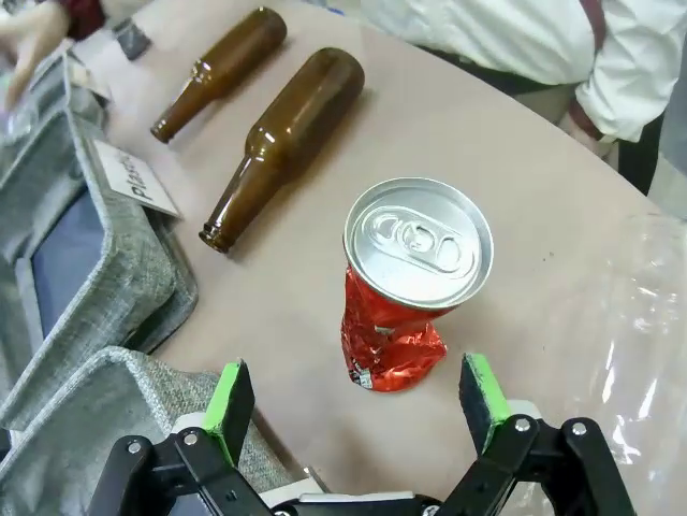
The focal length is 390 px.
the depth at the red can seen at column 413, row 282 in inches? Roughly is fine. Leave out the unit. 5
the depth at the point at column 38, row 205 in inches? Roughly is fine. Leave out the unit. 15
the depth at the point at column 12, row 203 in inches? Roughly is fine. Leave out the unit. 14
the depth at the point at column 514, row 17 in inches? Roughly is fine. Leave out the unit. 12
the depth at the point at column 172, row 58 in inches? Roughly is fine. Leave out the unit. 19
